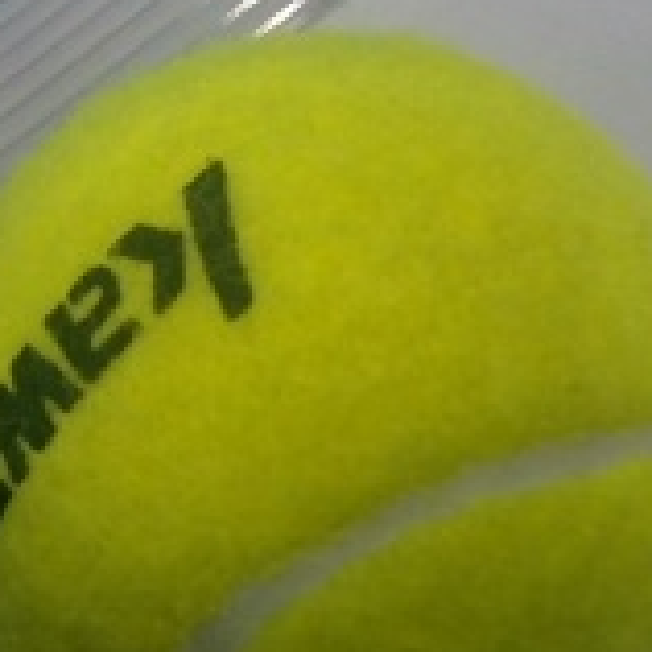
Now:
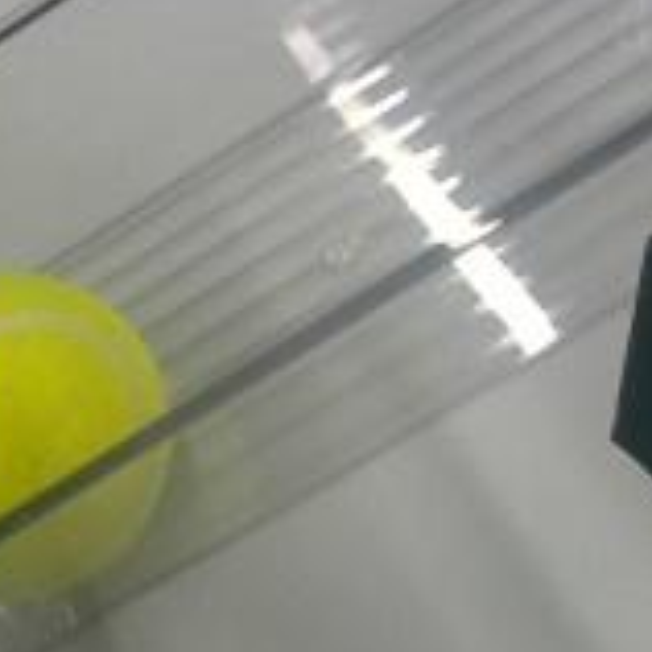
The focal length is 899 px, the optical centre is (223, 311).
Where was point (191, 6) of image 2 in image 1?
out of view
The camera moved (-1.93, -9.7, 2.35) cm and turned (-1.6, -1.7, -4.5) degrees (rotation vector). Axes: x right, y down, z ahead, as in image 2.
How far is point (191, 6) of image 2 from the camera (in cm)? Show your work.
In image 1: out of view, so can't triangulate
Estimated depth ≈ 23.9 cm
